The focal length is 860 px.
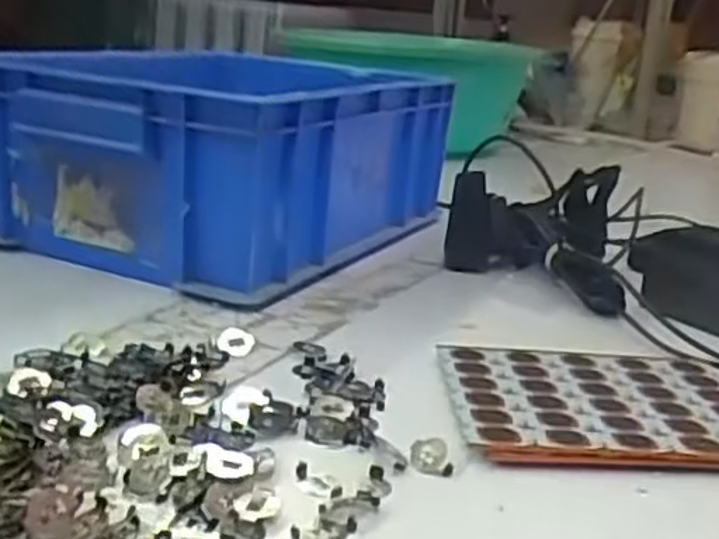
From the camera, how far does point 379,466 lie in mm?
352

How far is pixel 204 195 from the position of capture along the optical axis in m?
0.515

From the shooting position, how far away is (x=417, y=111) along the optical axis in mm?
690

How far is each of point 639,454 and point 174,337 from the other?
0.246 m

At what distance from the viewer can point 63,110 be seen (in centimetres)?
52.7

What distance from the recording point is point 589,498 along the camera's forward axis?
0.345 meters

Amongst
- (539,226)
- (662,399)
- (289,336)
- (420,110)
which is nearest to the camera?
(662,399)

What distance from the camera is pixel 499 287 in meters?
0.593

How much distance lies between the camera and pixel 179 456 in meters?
0.340

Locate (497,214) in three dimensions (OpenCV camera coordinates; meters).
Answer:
(0.100, -0.040, 0.621)

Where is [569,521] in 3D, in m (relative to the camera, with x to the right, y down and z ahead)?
(0.080, 0.096, 0.329)

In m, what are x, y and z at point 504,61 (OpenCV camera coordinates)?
(0.208, -0.298, 1.234)

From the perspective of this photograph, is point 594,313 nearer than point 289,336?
No

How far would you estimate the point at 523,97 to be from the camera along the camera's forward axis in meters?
1.351

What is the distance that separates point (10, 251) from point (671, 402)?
43.0 cm

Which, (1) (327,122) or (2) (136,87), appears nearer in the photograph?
(2) (136,87)

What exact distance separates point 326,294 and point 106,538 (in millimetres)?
285

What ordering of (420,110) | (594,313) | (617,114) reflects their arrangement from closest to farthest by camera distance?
(594,313) → (420,110) → (617,114)

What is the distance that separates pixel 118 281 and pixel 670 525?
0.364m

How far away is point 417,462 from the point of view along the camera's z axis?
358mm

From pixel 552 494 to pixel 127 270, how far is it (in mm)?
321

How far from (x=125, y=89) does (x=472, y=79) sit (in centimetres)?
80.8

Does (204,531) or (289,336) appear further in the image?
(289,336)
